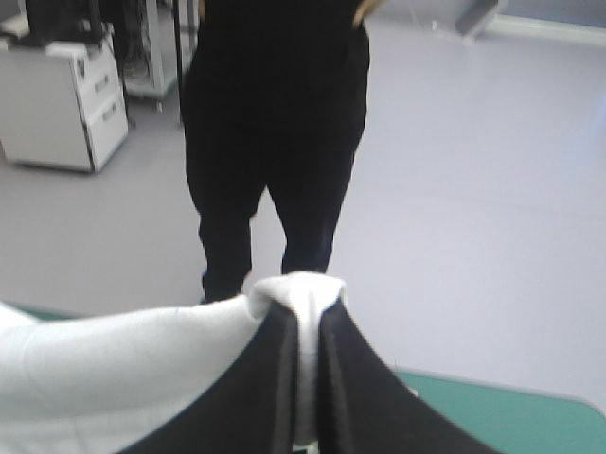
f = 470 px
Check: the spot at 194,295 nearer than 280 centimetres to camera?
yes
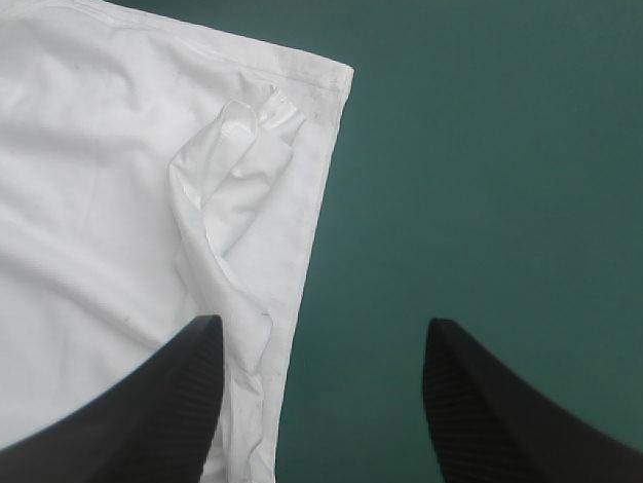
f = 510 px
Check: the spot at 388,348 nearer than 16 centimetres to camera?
no
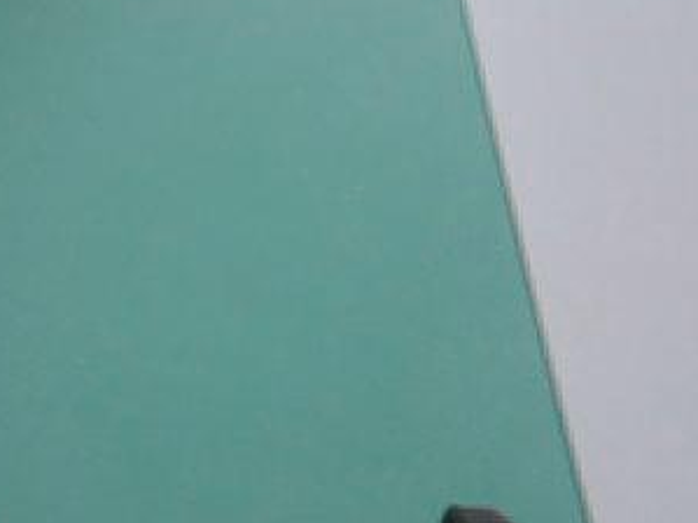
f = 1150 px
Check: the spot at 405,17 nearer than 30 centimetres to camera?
no
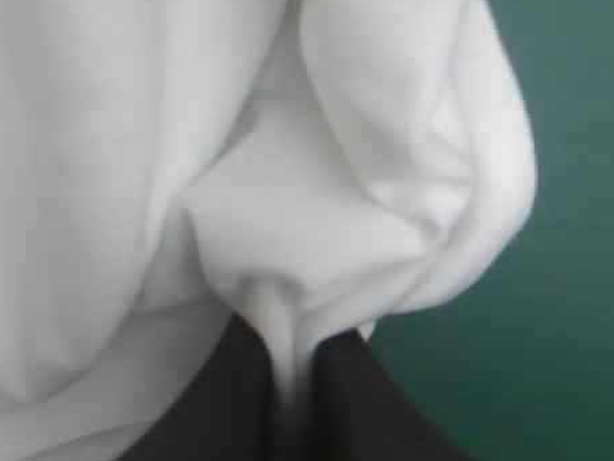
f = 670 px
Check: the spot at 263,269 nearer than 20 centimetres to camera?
yes
